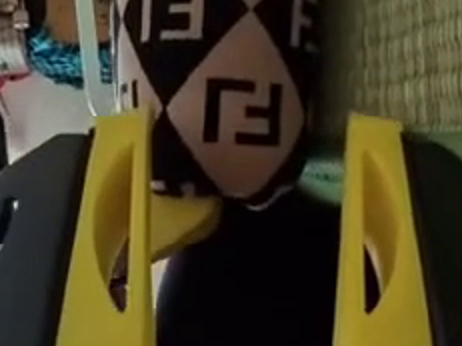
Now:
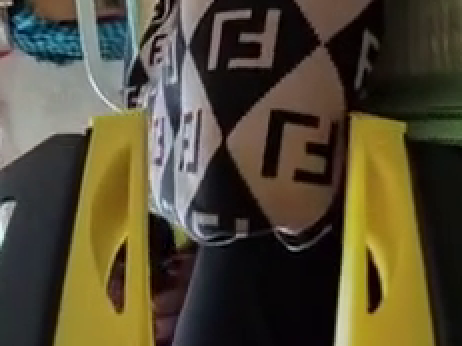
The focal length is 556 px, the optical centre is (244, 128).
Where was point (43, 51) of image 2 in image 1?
[61, 73]
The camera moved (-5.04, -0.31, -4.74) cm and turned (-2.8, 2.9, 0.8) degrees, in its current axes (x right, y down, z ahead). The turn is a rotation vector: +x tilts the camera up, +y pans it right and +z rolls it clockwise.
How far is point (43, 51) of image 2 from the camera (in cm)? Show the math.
Same point in image 1: (61, 73)
Lens distortion: too large to triangulate
Estimated depth ≈ 279.3 cm
